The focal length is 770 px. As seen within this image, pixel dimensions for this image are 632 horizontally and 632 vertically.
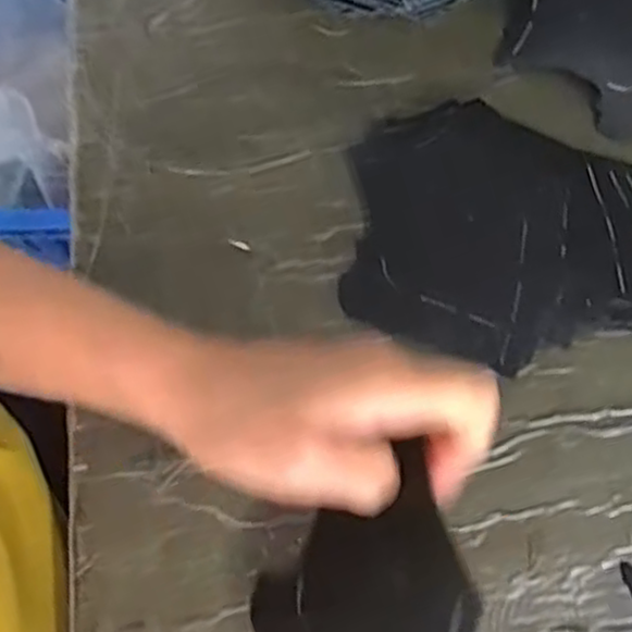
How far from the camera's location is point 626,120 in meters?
0.428

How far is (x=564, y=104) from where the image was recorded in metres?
0.440

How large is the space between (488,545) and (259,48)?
31.2cm

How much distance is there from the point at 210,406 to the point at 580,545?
0.642 feet

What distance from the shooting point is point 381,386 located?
0.905 ft

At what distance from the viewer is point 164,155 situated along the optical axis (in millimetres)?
446

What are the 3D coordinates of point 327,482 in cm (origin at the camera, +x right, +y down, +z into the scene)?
(0.5, 5.9, 27.1)

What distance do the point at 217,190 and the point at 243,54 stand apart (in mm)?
91

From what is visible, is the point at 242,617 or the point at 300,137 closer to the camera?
the point at 242,617

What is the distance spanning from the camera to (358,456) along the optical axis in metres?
0.272

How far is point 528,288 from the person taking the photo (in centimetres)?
37.5

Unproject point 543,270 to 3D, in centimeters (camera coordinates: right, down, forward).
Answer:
(11.6, -2.3, 37.9)

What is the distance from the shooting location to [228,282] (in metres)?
0.416

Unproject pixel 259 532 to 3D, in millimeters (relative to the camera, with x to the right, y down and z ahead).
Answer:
(-26, 104, 370)

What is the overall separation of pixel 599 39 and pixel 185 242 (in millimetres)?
259

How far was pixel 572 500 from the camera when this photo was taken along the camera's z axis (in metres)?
0.362

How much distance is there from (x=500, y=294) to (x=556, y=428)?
0.074m

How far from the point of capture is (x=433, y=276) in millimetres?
390

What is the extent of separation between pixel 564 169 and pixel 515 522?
0.191m
